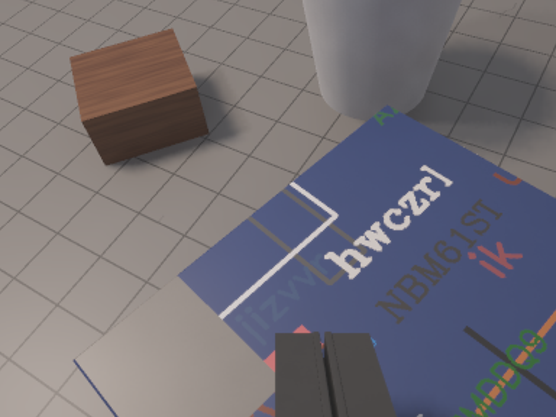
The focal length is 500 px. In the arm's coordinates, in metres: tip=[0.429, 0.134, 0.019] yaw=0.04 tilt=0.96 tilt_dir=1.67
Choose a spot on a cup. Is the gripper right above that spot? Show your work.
Cup: pixel (382, 5)
Where the gripper would land, going straight down: (321, 398)
Offset right in the picture ~ 0.029 m
Offset up in the picture ~ 0.134 m
Picture right, in the arm's axes = (cos(yaw), sin(yaw)) = (cos(0.04), sin(0.04)) = (0.999, 0.040)
Picture up, in the arm's axes = (-sin(yaw), cos(yaw)) = (-0.040, 0.999)
Move = offset right * picture right + offset up * picture up = 0.029 * (0.999, 0.040) + 0.134 * (-0.040, 0.999) = (0.024, 0.135) m
New position = tip + move = (0.429, 0.134) + (0.024, 0.135) = (0.453, 0.269) m
Length of the move = sqrt(0.024**2 + 0.135**2) = 0.137 m
Lined up (within 0.02 m)? 0.137 >= 0.02, so no
